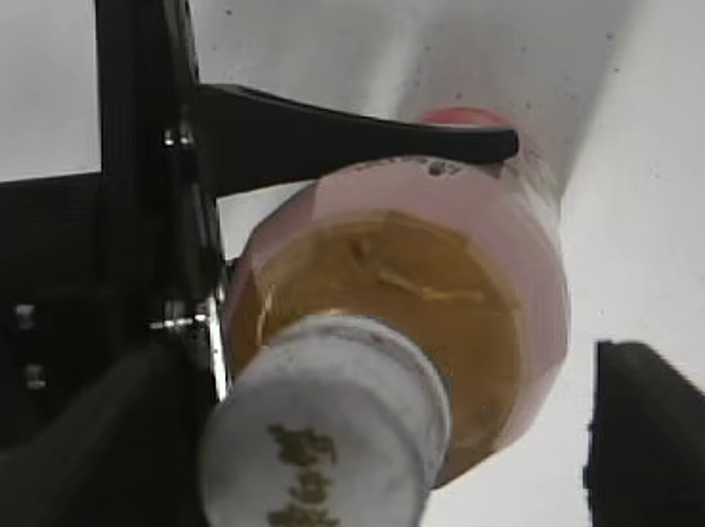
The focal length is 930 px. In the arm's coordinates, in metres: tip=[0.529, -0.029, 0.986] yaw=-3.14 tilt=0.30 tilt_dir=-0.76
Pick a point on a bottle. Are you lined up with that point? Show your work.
Bottle: at (409, 293)
Spot straight below the gripper: (387, 415)
Error right in the picture ≈ -0.001 m
Error up in the picture ≈ 0.010 m
Picture right, in the arm's axes = (cos(yaw), sin(yaw)) = (cos(-3.14), sin(-3.14)) = (-1.000, -0.002)
Picture up, in the arm's axes = (-sin(yaw), cos(yaw)) = (0.002, -1.000)
Move = error right × picture right + error up × picture up = -0.001 × (-1.000, -0.002) + 0.010 × (0.002, -1.000) = (0.001, -0.010) m
Target = tip + move = (0.529, -0.029) + (0.001, -0.010) = (0.530, -0.039) m
Length of the move = √(0.001² + (-0.010)²) = 0.010 m
Lined up (within 0.02 m)? 0.010 < 0.02, so yes
